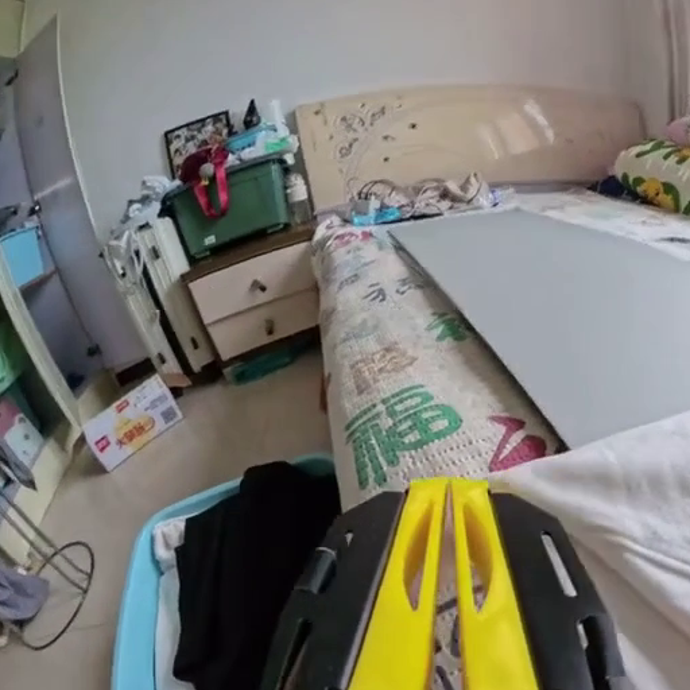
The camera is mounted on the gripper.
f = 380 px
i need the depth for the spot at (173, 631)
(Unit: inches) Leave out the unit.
22.5
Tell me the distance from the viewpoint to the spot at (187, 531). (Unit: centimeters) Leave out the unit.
69.4
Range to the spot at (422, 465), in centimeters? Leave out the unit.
32.2
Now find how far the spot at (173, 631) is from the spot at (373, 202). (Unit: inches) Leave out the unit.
79.3
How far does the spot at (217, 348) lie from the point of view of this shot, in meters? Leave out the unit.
2.205
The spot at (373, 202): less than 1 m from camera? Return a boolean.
False
